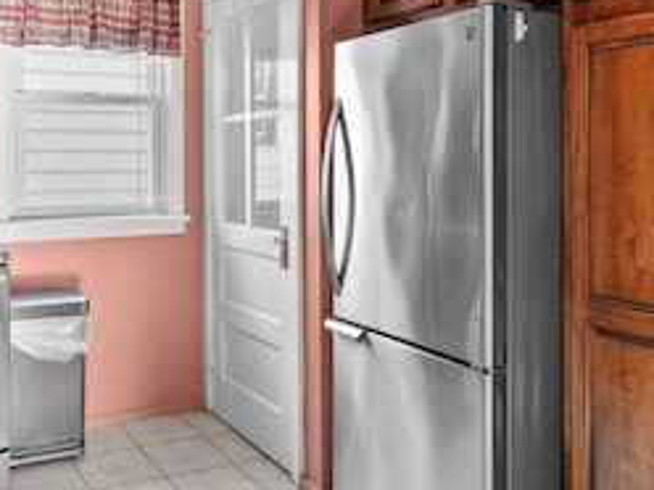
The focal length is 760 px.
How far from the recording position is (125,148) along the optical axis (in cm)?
359

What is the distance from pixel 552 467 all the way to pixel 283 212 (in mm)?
1331

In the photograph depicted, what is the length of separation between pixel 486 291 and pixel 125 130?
6.66ft

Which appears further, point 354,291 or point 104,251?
point 104,251

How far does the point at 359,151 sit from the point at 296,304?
2.54 ft

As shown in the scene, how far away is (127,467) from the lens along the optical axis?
3.25 meters

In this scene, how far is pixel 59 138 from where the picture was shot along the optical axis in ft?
11.1

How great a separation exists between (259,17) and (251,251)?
1045 mm

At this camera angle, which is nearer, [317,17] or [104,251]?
[317,17]

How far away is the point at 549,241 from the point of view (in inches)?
94.2

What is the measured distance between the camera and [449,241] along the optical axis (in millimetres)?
2379

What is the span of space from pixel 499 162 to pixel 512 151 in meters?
0.06

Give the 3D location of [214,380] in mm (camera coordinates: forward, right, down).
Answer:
(3860, -577, 666)

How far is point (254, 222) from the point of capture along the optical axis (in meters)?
3.44

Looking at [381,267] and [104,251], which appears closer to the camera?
[381,267]

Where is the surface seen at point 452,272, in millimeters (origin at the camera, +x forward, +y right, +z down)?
(2379, 343, 70)

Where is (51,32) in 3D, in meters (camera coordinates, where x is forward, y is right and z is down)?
(3.24, -1.25, -0.97)

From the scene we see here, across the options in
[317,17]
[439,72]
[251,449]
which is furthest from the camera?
[251,449]

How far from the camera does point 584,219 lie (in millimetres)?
2348

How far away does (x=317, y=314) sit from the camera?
3085 mm

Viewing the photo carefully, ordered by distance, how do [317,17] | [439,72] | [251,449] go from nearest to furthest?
[439,72]
[317,17]
[251,449]

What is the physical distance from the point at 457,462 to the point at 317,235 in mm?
987

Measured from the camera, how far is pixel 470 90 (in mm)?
2255
